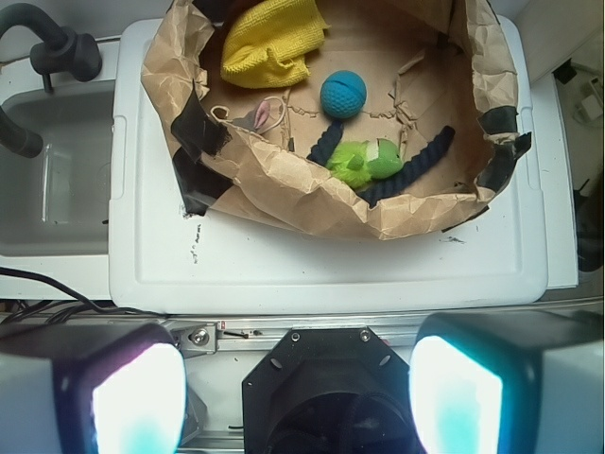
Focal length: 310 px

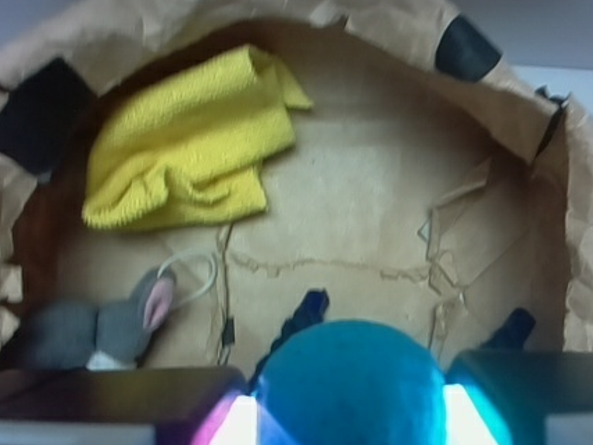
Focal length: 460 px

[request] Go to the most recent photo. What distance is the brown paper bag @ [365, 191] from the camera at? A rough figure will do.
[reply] I'd say 238 millimetres.
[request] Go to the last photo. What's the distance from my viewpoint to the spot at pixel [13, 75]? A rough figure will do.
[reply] Close to 148 millimetres.
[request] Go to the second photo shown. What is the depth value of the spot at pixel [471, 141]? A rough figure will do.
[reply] Approximately 234 millimetres.
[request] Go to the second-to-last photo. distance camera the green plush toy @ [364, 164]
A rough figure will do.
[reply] Roughly 263 millimetres from the viewpoint.
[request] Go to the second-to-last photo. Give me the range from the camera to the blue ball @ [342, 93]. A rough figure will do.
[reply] It's 265 millimetres away.
